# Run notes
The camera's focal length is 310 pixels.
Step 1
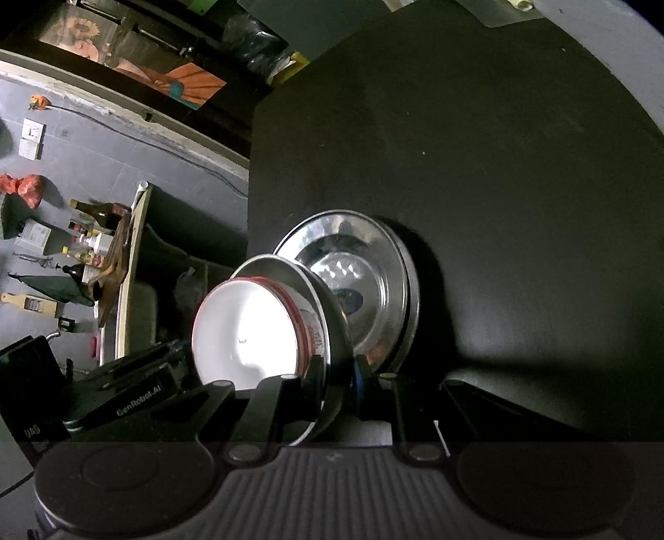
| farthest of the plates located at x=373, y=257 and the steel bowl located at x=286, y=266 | the plates |
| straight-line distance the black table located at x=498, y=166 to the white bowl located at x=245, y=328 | 22.0 cm |
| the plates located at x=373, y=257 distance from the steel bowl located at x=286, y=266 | 9.1 cm |
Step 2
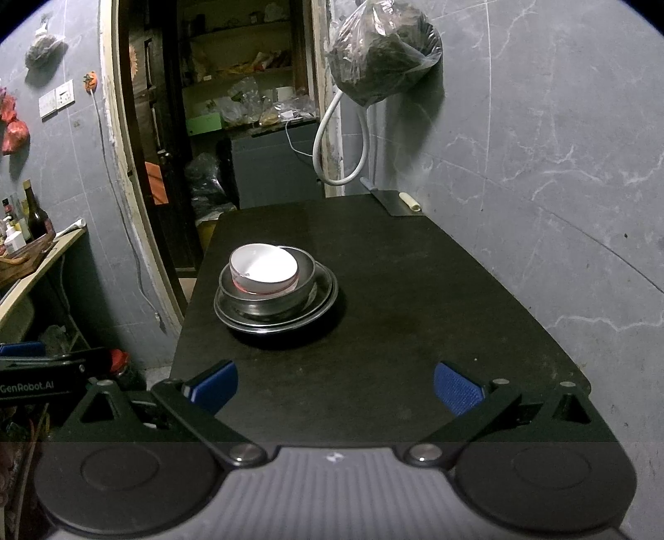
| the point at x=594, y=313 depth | 26.3 cm |
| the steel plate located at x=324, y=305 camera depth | 37.0 cm |
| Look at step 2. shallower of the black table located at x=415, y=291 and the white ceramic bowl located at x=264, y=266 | the white ceramic bowl |
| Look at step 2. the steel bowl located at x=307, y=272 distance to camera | 39.1 cm |
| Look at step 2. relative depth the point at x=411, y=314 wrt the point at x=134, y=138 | -43.8 cm |
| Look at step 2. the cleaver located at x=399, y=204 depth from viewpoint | 72.2 cm |
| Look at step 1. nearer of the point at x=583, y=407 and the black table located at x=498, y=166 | the point at x=583, y=407 |
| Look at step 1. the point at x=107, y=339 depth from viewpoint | 95.1 cm |
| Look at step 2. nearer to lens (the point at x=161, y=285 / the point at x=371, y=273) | the point at x=371, y=273 |
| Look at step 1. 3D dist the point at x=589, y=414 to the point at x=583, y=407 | 0.6 cm |
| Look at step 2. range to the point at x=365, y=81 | 52.4 cm |
